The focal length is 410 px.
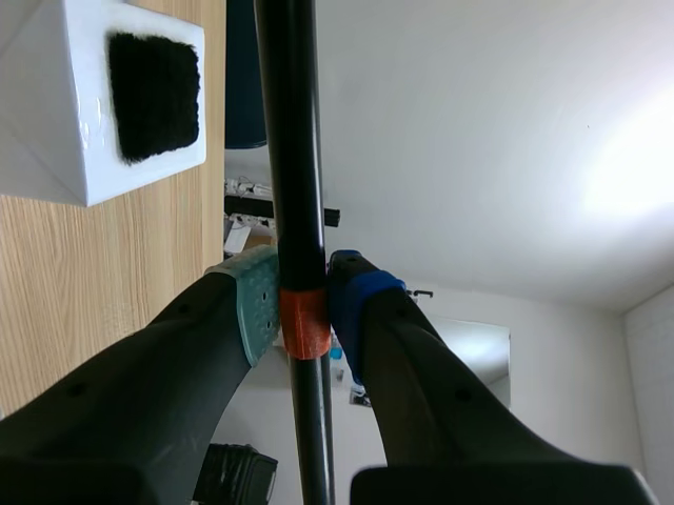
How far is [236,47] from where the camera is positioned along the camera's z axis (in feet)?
1.934

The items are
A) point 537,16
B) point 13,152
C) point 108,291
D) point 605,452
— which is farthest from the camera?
point 605,452

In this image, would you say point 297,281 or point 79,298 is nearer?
point 297,281

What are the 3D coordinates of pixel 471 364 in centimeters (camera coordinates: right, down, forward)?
(75.4, 67.7, 242.8)

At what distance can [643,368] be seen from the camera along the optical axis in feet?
7.441

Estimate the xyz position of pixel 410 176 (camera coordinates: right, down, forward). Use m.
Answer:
(0.289, -0.322, 1.795)

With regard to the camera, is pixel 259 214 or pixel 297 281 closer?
pixel 297 281

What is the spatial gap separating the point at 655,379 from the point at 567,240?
0.940m

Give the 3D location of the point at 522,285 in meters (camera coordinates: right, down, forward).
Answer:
(1.070, 0.212, 2.452)

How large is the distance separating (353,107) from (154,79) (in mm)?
1343

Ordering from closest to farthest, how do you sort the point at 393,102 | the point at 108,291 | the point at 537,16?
the point at 108,291 → the point at 537,16 → the point at 393,102

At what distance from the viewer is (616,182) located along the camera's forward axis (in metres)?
1.634

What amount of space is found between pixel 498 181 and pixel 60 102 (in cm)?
173.9

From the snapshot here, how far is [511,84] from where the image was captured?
1351mm

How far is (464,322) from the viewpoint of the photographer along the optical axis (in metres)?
2.532

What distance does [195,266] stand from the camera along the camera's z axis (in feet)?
1.853

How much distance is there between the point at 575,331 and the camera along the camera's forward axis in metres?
2.484

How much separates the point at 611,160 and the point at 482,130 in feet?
1.668

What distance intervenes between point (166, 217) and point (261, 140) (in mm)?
220

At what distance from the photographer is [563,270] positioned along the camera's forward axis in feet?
7.358

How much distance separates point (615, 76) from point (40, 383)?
1.582 metres

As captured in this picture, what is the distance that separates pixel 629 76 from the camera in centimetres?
126.2

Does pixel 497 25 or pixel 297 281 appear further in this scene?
pixel 497 25
